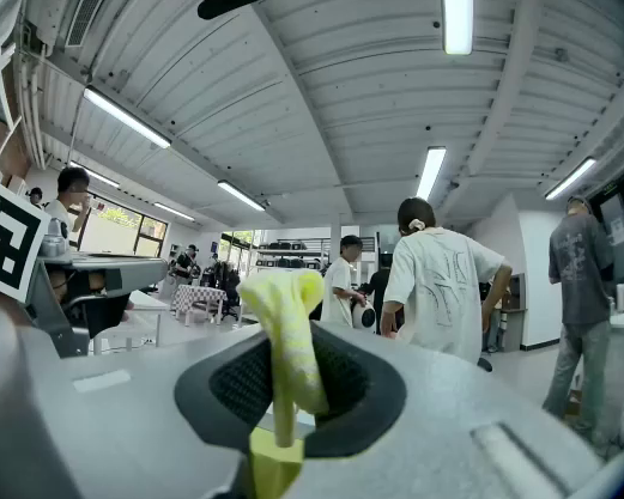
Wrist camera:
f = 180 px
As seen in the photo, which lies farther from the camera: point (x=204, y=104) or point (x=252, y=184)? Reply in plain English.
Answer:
That's point (x=252, y=184).
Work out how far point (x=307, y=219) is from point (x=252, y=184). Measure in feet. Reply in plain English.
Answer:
Approximately 5.8 ft.
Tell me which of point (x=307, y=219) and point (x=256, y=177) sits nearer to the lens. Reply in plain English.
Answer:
Point (x=256, y=177) is closer.
